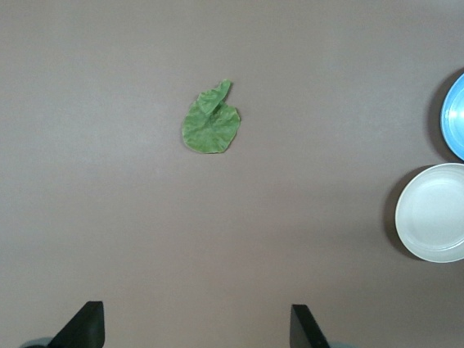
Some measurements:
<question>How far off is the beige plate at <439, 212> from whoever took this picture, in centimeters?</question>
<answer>around 62.9 centimeters</answer>
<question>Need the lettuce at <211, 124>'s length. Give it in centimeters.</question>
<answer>around 14.7 centimeters</answer>
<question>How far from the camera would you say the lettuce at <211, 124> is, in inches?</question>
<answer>around 24.6 inches</answer>
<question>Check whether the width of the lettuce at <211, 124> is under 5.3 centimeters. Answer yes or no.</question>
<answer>no</answer>
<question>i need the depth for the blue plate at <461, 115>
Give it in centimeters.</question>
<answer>around 60.5 centimeters</answer>
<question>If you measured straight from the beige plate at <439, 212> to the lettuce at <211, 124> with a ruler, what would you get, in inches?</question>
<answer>around 19.2 inches</answer>
